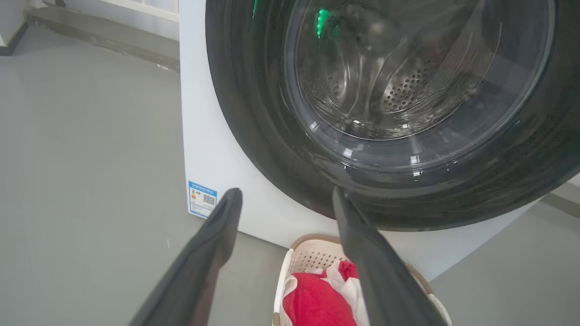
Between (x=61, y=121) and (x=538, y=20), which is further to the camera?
(x=61, y=121)

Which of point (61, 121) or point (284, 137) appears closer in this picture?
point (284, 137)

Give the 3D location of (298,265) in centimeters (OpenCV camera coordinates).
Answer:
(1.8, 22.9, 52.4)

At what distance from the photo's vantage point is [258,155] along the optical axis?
405 mm

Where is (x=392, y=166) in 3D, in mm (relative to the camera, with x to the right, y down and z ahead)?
(173, 6, 392)

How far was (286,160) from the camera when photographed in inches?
15.68

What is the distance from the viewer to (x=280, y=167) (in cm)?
40.7

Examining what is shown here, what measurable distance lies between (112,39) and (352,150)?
1275 mm

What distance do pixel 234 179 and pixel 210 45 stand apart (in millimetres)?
271

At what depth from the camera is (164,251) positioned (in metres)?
0.531

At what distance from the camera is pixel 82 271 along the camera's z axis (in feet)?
1.496

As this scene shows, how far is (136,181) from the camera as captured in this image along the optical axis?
2.149 feet

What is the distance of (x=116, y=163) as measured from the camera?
26.74 inches

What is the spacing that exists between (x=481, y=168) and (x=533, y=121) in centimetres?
8.3

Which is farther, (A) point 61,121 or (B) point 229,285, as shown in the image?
(A) point 61,121

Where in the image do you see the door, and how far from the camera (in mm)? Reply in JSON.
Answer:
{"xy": [409, 180], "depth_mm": 376}

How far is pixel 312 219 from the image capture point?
0.506 metres

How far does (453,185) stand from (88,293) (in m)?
0.679
